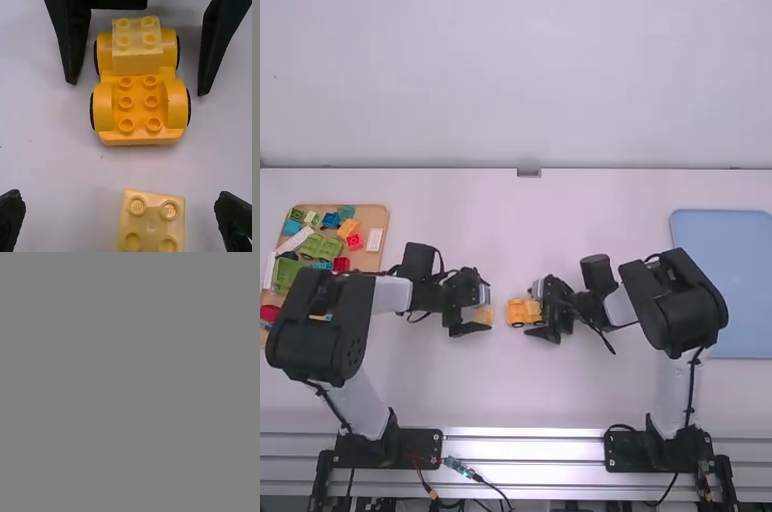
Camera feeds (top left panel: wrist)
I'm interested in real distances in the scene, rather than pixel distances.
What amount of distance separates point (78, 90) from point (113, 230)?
0.105 m

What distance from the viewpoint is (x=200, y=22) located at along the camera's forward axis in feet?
0.637

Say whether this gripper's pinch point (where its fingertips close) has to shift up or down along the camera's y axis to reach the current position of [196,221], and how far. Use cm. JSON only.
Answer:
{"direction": "down", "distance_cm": 2.0}

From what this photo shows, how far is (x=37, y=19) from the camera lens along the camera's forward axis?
0.685 feet

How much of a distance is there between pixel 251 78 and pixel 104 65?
11.5cm

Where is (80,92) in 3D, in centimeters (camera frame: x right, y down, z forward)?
(-3.6, -2.7, 16.4)

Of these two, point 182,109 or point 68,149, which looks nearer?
point 182,109

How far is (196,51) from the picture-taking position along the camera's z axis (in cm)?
17.8

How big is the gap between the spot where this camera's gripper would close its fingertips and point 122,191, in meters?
0.035

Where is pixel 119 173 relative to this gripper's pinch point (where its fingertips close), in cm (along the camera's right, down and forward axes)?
(-0.1, -0.4, 3.9)

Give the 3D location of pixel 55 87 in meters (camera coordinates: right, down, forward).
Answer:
(-0.059, -0.032, 0.168)

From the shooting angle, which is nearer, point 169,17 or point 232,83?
point 232,83

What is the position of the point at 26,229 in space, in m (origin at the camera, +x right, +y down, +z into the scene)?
(-0.060, 0.063, 0.120)

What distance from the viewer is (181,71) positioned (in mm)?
169

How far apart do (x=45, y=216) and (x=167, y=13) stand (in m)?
0.205

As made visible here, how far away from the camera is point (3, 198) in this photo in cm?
7.8

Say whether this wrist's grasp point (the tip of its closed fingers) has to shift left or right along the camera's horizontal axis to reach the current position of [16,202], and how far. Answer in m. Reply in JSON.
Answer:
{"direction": "left", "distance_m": 0.044}

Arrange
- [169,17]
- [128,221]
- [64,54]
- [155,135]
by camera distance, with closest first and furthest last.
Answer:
[128,221] → [155,135] → [64,54] → [169,17]

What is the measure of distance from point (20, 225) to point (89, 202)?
0.044m

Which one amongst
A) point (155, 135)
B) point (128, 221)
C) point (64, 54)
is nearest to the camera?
point (128, 221)

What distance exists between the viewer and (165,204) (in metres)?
0.104

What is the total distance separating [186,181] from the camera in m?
0.130

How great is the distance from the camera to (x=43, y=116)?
0.511ft

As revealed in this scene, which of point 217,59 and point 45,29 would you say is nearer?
point 217,59

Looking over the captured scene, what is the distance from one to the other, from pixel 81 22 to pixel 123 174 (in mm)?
126

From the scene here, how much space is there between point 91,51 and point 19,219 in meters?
0.146

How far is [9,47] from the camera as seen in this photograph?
0.631ft
